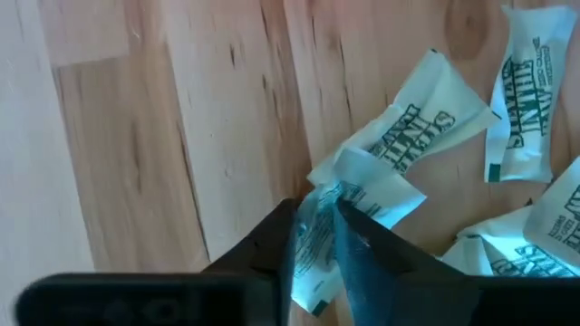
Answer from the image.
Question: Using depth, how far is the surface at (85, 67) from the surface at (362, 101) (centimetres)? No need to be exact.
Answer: 10 cm

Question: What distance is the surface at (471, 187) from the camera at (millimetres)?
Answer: 104 mm

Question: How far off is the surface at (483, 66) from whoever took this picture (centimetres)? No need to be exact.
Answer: 10 cm

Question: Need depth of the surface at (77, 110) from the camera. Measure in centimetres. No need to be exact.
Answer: 10 cm

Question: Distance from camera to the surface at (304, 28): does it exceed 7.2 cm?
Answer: yes

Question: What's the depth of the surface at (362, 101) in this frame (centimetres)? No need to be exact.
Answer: 10 cm

